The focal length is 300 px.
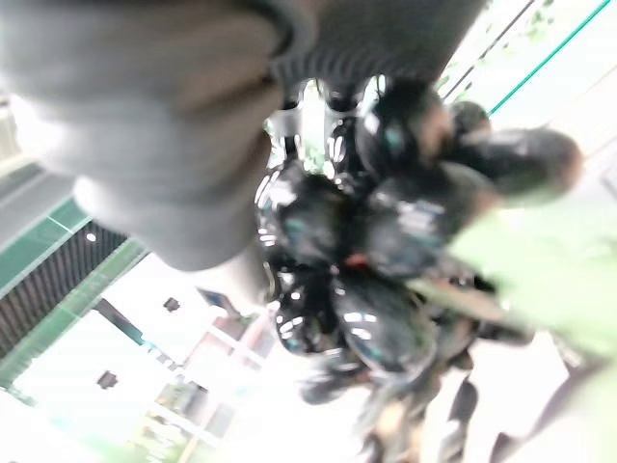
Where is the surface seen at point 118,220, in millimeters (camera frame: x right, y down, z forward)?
(-35, -5, 61)

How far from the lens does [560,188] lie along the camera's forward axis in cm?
8.8

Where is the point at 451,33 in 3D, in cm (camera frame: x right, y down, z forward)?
(3.3, -4.4, 6.4)

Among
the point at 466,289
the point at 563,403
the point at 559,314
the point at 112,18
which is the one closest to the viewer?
the point at 112,18

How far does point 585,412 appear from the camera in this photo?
14.7cm

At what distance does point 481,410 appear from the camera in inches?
7.45

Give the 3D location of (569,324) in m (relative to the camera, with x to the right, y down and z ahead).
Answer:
(0.066, 0.019, 0.073)

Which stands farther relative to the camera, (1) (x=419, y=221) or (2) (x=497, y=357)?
(2) (x=497, y=357)

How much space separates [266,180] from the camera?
11.3cm

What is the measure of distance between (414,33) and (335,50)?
0.052 ft

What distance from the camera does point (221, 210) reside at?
6.3 cm

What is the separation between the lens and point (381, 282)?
9.8cm

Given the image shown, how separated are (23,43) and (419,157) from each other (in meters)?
0.090

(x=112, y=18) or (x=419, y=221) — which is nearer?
(x=112, y=18)

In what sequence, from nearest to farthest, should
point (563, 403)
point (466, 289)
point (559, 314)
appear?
point (559, 314) → point (466, 289) → point (563, 403)

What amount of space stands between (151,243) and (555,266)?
0.334ft

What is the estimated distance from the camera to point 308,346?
9.9 cm

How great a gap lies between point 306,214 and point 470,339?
0.089 m

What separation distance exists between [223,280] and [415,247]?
5.4cm

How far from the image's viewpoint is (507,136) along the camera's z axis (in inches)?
3.60

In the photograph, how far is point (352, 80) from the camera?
0.242 ft

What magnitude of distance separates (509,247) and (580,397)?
0.422ft

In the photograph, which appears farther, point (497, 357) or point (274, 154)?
point (497, 357)
